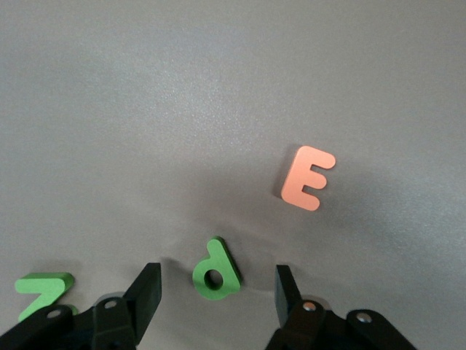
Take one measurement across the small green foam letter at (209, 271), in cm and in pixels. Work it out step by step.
Actual span: about 2.5 cm
Edges: (192, 279), (233, 261)
Span in pixels = sqrt((233 - 192)^2 + (279 - 261)^2) = 45 px
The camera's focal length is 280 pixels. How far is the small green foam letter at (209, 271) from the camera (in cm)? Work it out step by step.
Depth = focal length * actual span / span in pixels = 280 * 2.5 / 45 = 15.6 cm
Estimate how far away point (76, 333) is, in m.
0.105
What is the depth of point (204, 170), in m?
0.159
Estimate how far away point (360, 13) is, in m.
0.146
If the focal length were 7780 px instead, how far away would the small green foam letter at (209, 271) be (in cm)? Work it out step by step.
Depth = focal length * actual span / span in pixels = 7780 * 2.5 / 45 = 432.2 cm
